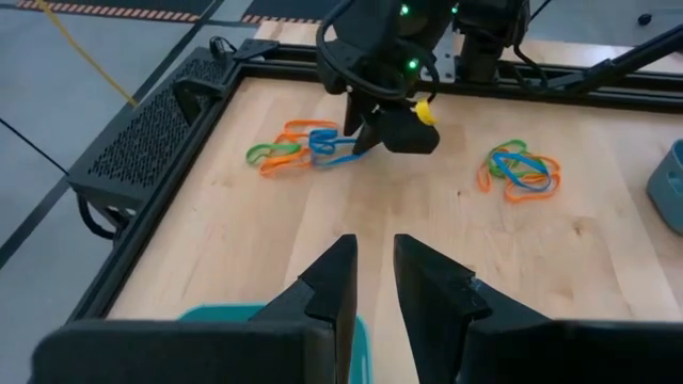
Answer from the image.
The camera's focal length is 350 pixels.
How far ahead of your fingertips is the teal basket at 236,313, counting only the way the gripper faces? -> About 130 mm
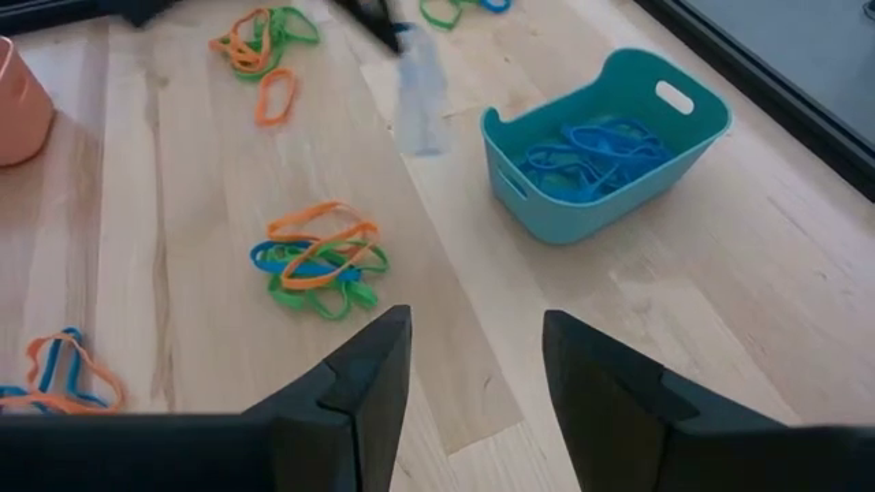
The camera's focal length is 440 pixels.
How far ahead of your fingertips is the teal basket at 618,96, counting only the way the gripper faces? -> About 274 mm
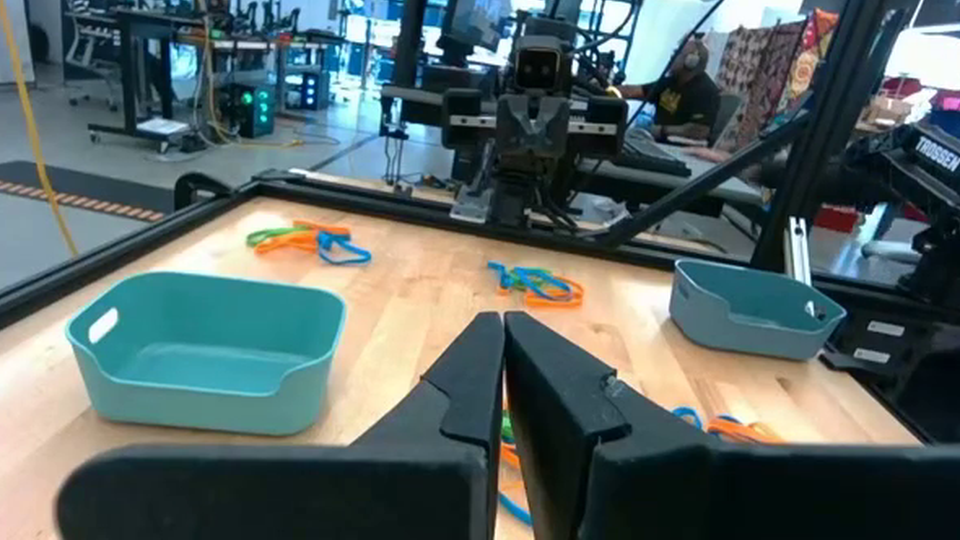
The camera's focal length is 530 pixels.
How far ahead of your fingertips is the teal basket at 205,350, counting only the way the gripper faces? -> About 241 mm
